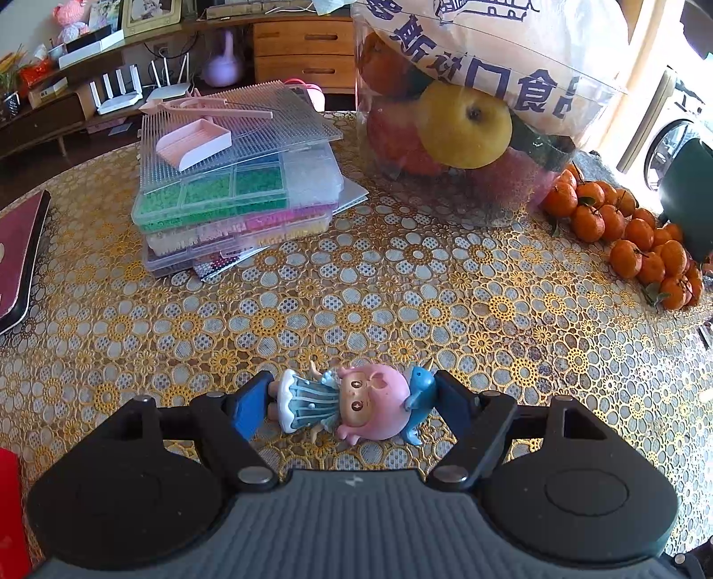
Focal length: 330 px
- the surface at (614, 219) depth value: 9 in
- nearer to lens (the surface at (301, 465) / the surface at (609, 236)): the surface at (301, 465)
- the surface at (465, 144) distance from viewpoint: 7 in
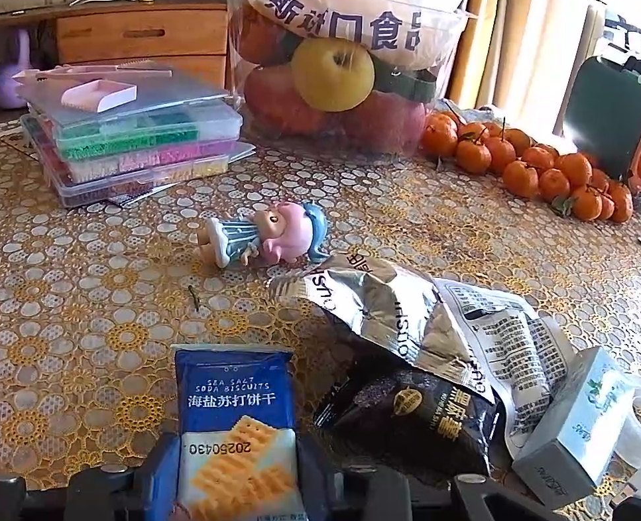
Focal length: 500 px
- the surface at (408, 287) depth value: 8 in
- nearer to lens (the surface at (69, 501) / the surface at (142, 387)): the surface at (69, 501)
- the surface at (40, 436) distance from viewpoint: 6 in
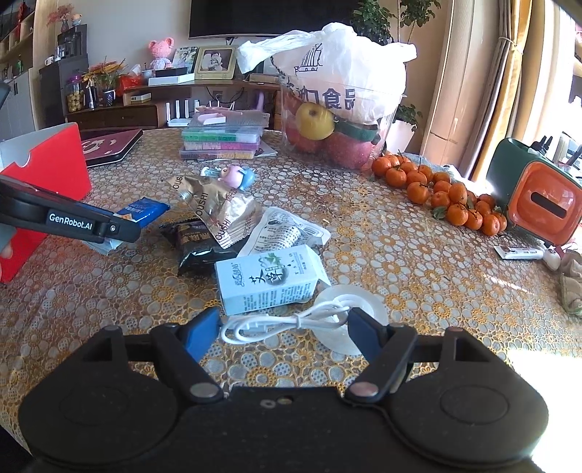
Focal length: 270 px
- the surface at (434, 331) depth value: 8 in
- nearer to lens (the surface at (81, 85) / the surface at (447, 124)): the surface at (447, 124)
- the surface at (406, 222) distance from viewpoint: 13 in
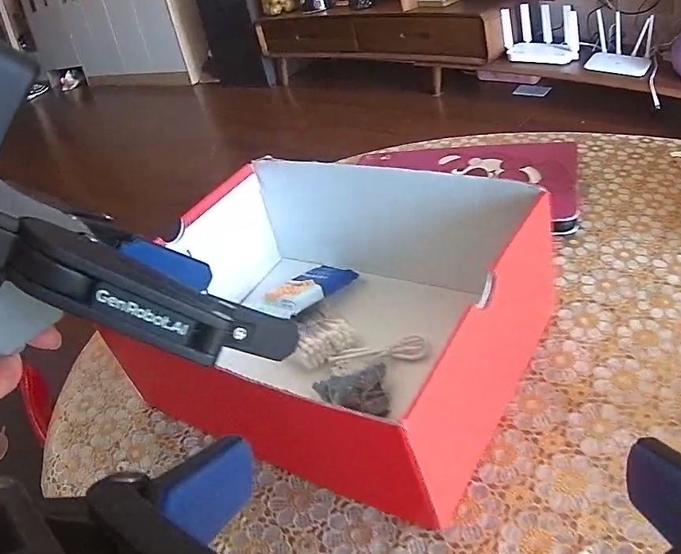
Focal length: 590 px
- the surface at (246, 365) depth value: 19 in
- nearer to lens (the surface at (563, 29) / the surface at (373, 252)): the surface at (373, 252)
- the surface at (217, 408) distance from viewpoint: 14 in
